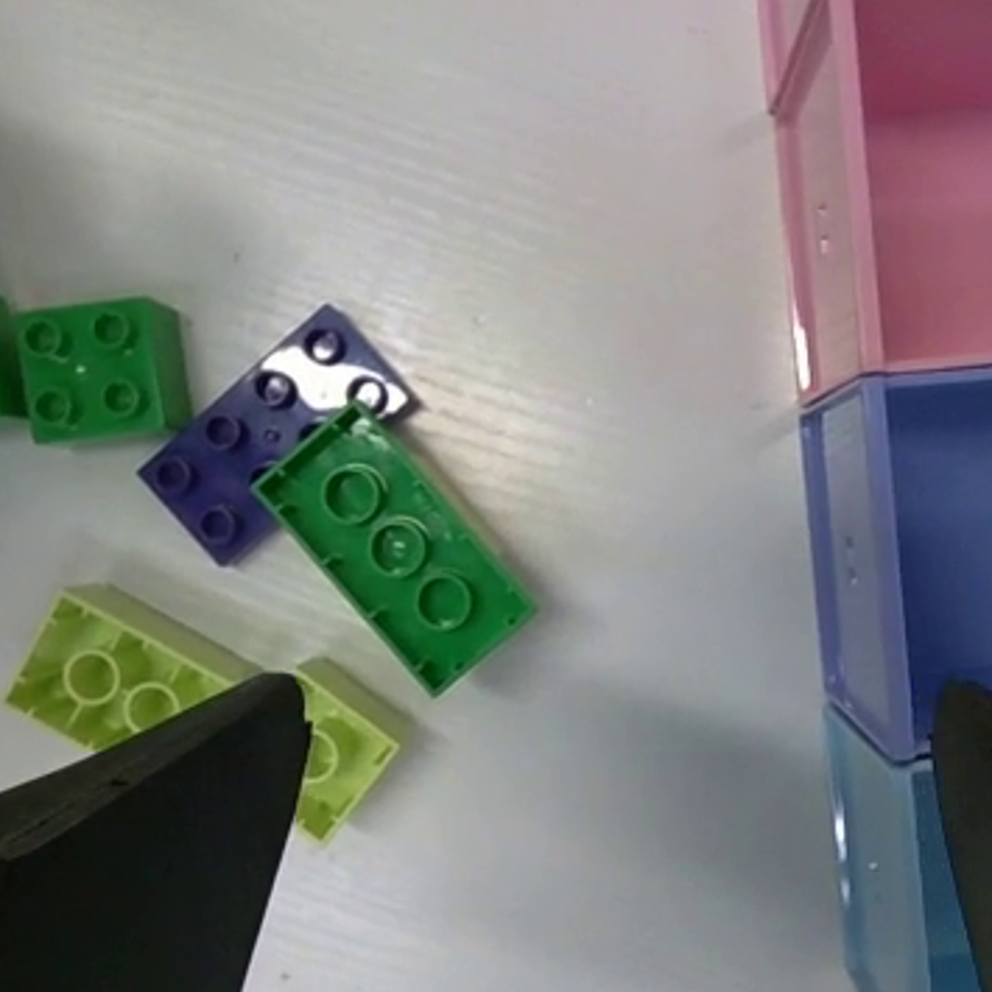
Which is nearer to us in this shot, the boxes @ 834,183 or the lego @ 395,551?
the boxes
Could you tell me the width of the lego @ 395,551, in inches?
1.2in
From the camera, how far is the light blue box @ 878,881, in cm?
24.0cm
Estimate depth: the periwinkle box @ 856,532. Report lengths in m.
0.225m
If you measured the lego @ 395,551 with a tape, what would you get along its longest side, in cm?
6.3cm
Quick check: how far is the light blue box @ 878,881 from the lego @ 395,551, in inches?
5.2in
